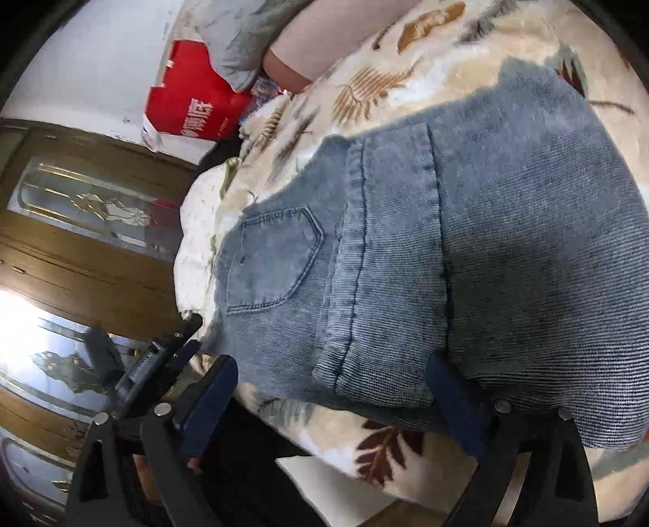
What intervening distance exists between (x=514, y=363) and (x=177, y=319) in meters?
1.247

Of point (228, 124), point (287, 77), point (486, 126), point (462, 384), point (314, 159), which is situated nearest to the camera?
point (462, 384)

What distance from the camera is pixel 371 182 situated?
0.493 ft

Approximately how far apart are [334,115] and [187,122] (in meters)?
0.608

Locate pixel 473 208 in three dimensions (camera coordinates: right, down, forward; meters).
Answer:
(0.071, -0.037, 0.102)

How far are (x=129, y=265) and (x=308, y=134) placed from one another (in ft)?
3.571

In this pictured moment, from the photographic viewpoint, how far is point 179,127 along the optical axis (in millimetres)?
573

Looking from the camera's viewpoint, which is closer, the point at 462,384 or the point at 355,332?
the point at 462,384

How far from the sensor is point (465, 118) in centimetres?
10.8

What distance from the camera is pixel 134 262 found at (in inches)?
36.32

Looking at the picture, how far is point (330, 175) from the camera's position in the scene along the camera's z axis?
216 millimetres

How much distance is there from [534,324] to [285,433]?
22.2cm

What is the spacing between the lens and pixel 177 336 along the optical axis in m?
0.218

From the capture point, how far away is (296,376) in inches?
6.38

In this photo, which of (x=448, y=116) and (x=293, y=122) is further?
(x=293, y=122)

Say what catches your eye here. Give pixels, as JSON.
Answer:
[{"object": "wooden glass-panelled door", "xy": [81, 243]}]

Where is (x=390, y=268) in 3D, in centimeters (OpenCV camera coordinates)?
(3.3, -0.9, 12.9)

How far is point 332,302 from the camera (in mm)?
154
